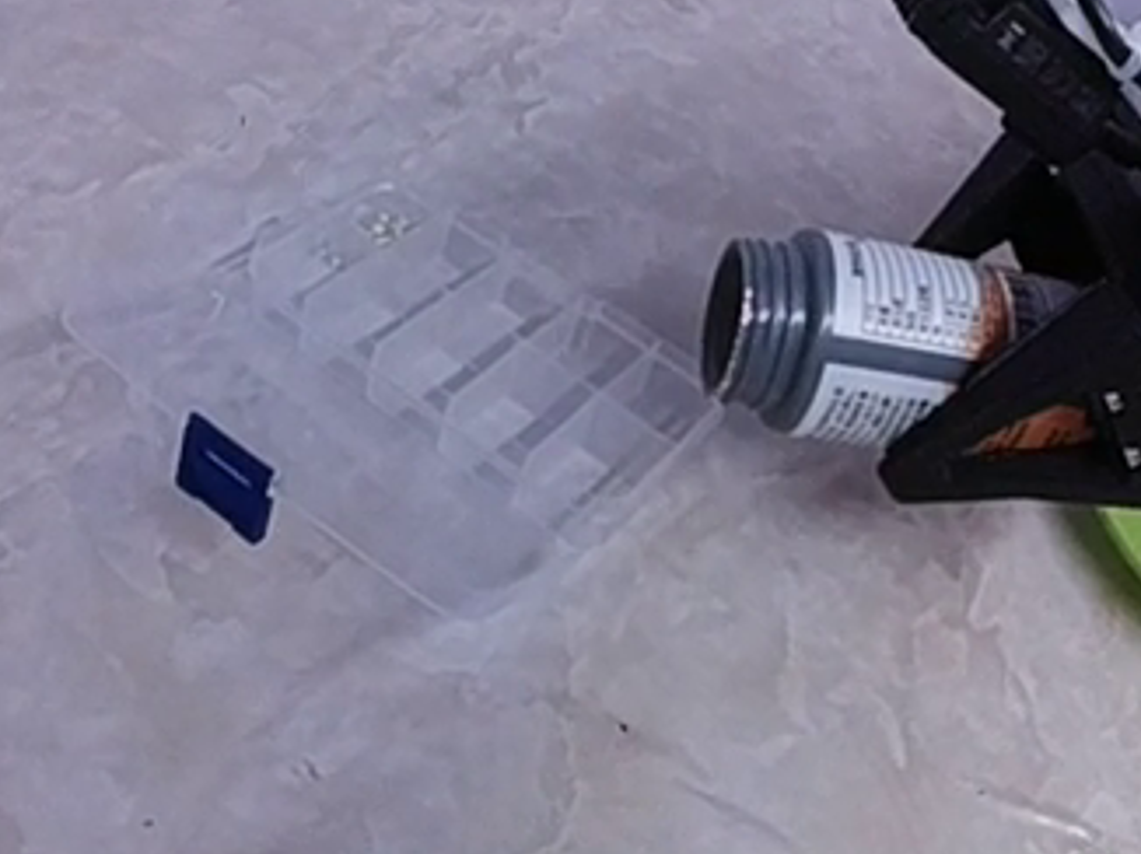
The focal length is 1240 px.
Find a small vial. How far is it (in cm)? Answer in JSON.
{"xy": [834, 334], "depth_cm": 28.8}
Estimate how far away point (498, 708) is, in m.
0.274
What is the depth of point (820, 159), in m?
0.475
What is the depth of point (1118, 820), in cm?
30.0
